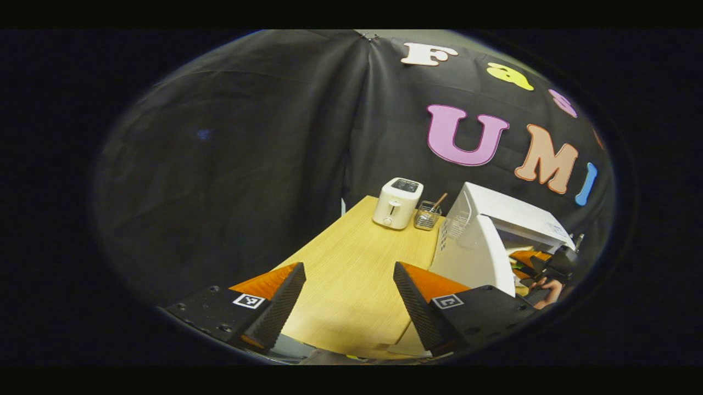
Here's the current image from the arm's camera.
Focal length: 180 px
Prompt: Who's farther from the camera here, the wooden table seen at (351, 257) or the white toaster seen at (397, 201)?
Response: the white toaster

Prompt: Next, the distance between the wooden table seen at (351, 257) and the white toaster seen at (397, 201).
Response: 23.9 centimeters

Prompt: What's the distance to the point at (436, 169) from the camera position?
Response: 66.1 centimeters

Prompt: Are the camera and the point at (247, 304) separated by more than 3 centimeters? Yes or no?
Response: yes

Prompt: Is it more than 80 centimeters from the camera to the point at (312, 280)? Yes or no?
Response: no

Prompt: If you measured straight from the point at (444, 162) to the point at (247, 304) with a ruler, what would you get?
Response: 75.5 centimeters

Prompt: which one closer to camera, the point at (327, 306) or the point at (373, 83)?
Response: the point at (327, 306)

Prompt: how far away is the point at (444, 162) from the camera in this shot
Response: 63.5 centimeters

